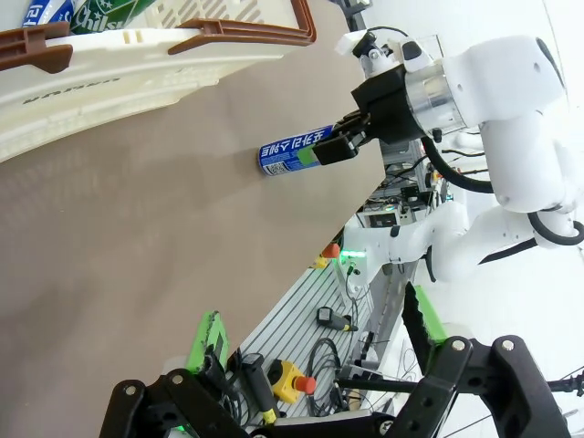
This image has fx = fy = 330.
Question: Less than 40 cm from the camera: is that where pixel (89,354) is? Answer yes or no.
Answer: Yes

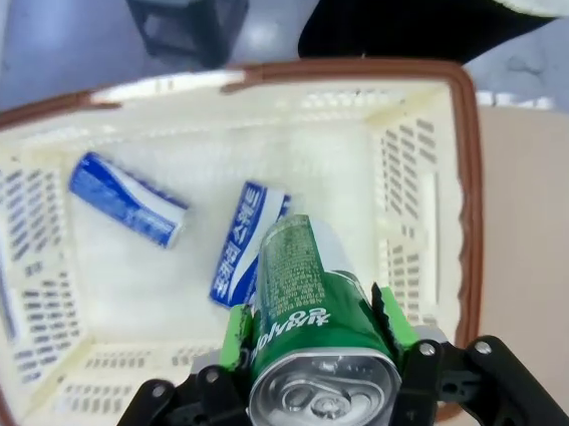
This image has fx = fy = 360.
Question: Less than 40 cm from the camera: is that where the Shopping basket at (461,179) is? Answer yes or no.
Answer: Yes

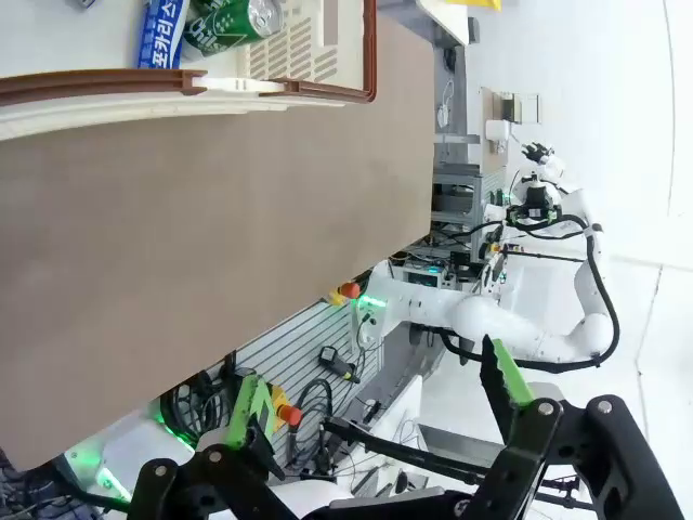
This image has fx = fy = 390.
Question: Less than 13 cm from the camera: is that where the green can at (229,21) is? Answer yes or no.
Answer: No

